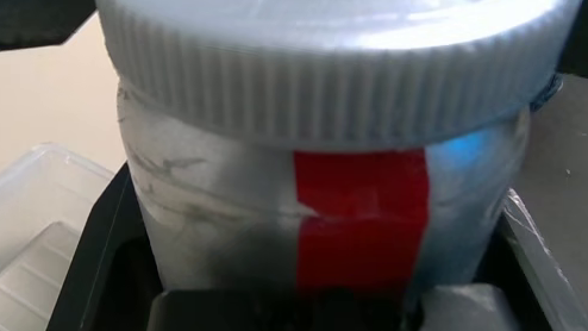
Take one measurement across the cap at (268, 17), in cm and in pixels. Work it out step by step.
Actual size ≈ 5.7 cm
Edges: (100, 17), (573, 17)
Size in the image = 573 - 100 = 473 px
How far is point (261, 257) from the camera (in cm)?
6.1
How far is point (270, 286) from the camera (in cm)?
6.4
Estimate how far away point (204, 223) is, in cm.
6.3
